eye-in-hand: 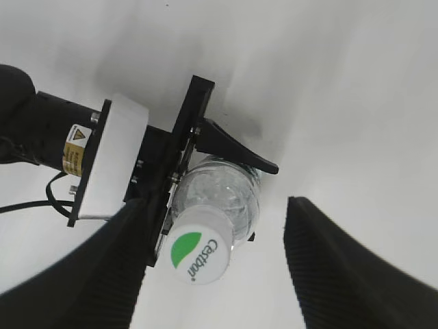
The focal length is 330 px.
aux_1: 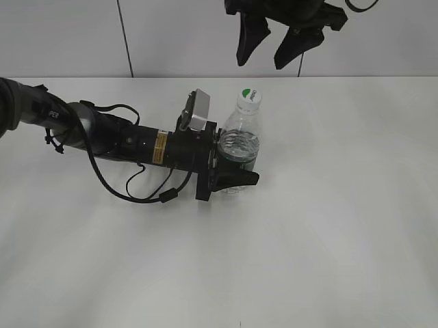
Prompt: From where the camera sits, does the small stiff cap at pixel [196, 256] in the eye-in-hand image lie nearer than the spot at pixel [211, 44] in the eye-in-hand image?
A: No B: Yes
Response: B

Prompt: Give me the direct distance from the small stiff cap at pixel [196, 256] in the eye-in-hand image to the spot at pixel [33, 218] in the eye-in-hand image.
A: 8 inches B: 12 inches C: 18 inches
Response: B

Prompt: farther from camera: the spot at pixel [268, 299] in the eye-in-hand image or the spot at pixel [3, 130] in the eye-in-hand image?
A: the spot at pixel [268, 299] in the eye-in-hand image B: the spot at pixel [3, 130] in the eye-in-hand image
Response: A

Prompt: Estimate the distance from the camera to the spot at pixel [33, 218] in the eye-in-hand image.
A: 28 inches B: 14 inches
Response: B

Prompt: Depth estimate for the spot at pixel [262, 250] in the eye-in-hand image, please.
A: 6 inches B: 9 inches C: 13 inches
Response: C

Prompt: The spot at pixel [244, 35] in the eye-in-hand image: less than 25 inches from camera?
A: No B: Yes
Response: B

